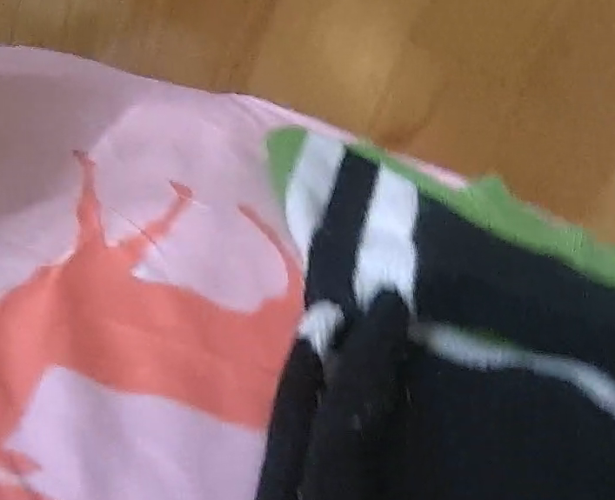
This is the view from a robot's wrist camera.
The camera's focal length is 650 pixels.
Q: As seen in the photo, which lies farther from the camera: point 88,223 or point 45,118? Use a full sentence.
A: Of point 88,223 and point 45,118, the camera is farther from point 45,118.
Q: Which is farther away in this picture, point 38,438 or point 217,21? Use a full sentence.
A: Comparing how far point 38,438 and point 217,21 are from the camera, the farther is point 217,21.
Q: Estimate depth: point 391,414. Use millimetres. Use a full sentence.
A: Relative to the camera, point 391,414 sits at a depth of 186 millimeters.
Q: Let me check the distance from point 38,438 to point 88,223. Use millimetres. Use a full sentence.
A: A straight line from point 38,438 to point 88,223 would be 92 millimeters long.
